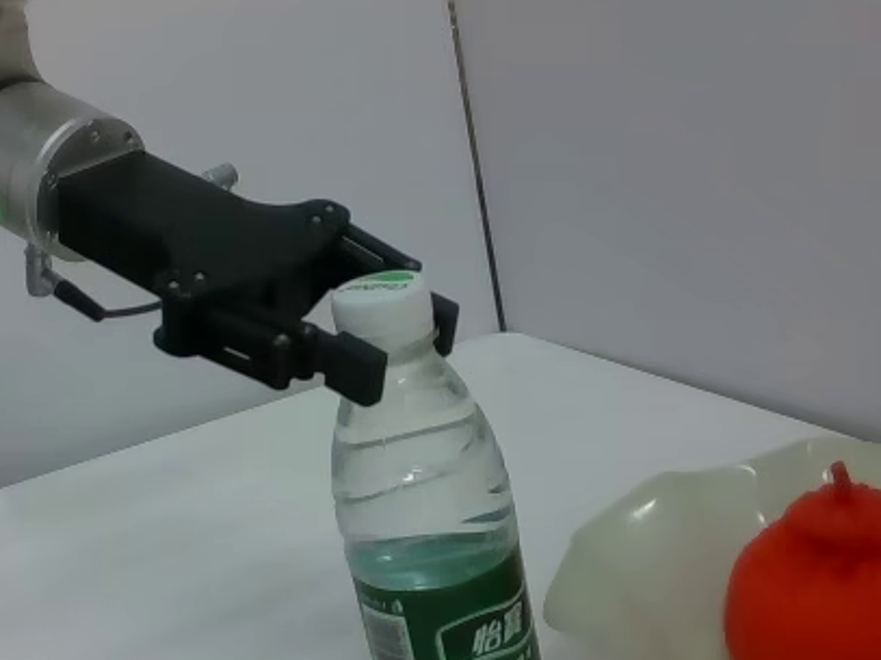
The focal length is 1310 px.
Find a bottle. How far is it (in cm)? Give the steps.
Position in the image: (423, 494)
Opposite edges: (348, 547), (513, 514)
Apparent size = √((513 − 348)² + (547 − 514)²) = 168 px
Actual size ≈ 6.1 cm
Distance = focal length × actual size ÷ apparent size = 1310 × 6.1 ÷ 168 = 47.6 cm
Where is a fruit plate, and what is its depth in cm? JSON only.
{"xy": [639, 585], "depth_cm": 52.2}
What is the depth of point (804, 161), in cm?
67.8
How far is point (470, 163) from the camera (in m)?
0.980
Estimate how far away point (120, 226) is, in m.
0.461
